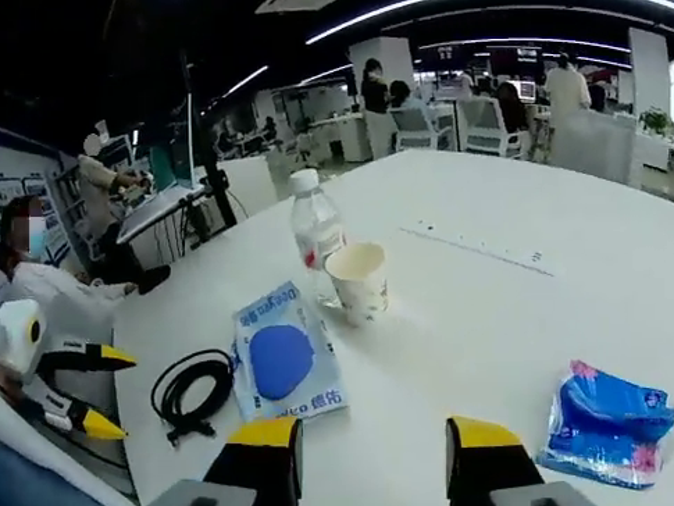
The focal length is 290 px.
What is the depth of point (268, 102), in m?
4.474
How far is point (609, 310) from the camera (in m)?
0.277
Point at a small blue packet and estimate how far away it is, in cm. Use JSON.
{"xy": [284, 352], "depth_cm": 32.1}
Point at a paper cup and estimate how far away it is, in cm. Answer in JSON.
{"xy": [357, 270], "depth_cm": 32.0}
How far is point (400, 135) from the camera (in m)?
2.758
